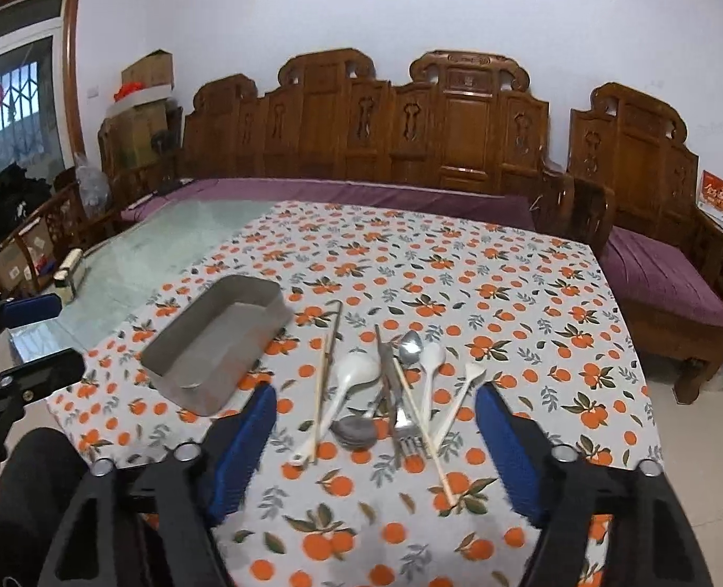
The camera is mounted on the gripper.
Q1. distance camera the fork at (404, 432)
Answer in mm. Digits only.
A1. 308

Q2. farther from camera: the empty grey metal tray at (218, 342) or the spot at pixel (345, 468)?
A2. empty grey metal tray at (218, 342)

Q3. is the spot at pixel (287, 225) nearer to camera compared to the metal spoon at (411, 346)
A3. No.

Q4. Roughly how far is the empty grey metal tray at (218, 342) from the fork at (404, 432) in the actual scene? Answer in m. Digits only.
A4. 0.288

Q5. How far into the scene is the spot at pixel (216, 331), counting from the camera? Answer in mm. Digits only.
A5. 451

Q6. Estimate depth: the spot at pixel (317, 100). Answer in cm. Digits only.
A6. 140.5

